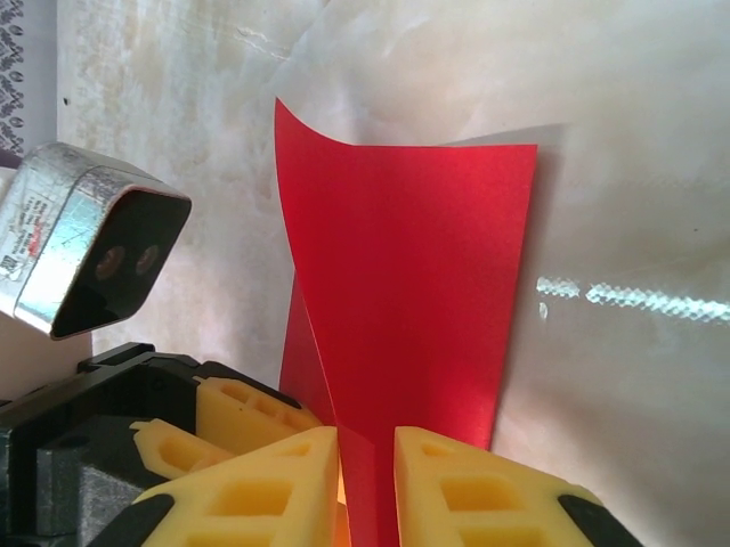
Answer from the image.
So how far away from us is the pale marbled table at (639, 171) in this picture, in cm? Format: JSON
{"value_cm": 8.6}
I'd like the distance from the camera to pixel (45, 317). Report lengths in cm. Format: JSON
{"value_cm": 9.3}
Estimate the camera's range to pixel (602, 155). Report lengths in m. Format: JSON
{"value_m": 0.091}
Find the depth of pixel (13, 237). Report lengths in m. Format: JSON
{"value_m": 0.093}
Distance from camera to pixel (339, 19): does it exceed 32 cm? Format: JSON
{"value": false}
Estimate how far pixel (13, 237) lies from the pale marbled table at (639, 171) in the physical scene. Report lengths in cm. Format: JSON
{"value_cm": 12.7}
